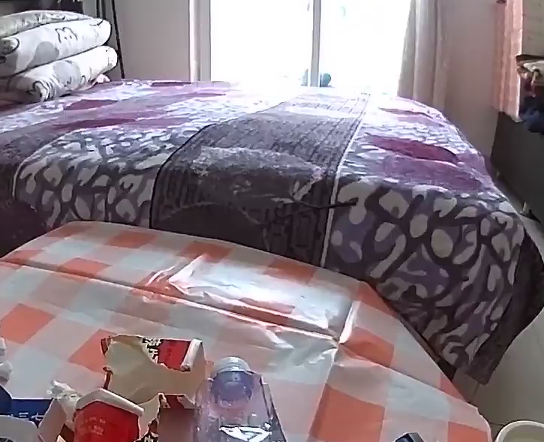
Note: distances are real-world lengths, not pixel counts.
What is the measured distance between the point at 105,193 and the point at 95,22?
5.293 feet

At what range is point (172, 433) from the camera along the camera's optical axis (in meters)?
0.31

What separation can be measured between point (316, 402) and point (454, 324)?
0.29m

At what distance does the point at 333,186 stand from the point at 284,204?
0.07 metres

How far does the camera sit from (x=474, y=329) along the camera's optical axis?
0.54 metres

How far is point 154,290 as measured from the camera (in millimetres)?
478

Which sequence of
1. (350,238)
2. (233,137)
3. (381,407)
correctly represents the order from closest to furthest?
(381,407)
(350,238)
(233,137)

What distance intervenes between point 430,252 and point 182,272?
0.32 meters

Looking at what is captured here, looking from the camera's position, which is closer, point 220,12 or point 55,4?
point 55,4

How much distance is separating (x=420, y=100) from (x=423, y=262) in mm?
1981

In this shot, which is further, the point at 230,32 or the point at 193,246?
the point at 230,32

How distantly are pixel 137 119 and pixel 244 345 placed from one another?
2.538ft

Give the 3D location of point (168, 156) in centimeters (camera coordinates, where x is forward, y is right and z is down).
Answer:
(71.5, -16.0, -10.5)

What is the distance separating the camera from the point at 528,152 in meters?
1.74

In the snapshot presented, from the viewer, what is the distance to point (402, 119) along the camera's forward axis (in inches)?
48.42

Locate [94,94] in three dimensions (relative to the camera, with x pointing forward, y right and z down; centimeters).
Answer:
(171.4, -68.4, -53.3)

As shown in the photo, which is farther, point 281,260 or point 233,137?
point 233,137

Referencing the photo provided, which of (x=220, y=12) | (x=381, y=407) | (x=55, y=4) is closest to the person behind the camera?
(x=381, y=407)

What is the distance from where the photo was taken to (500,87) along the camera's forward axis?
2141 millimetres

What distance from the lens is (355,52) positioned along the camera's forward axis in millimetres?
2555

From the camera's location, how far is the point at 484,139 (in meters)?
2.42

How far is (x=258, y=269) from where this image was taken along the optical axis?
55.9 cm

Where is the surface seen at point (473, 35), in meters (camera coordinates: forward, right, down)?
(2.226, 1.111, -1.053)
